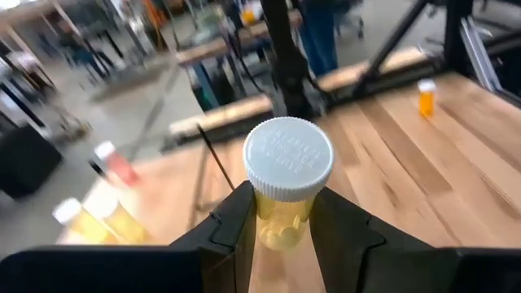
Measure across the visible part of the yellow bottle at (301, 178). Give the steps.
Physical span ~ 2.3 cm
Edges: (254, 189), (330, 172)
Span in pixels = sqrt((330 - 254)**2 + (189 - 172)**2) = 78 px
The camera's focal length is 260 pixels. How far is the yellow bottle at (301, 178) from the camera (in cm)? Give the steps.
Depth = focal length * physical span / span in pixels = 260 * 2.3 / 78 = 7.7 cm
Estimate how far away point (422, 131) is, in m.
0.485
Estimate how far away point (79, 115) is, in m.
4.010
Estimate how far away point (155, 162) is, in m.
0.424
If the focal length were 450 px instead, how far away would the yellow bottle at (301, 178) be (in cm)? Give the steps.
Depth = focal length * physical span / span in pixels = 450 * 2.3 / 78 = 13.3 cm
